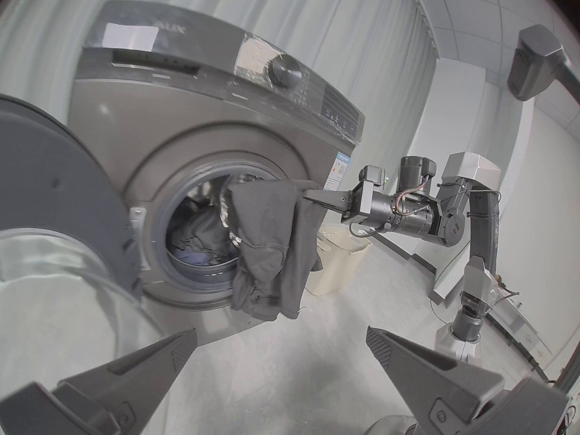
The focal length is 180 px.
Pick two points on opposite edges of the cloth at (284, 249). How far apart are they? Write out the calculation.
Actual size ≈ 12.2 cm
Edge pixels: (239, 250), (316, 249)
Apparent size = √((316 - 239)² + (250 - 249)²) = 77 px
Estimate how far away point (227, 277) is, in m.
0.477
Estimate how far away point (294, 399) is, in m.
0.492
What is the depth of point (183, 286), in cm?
37.9
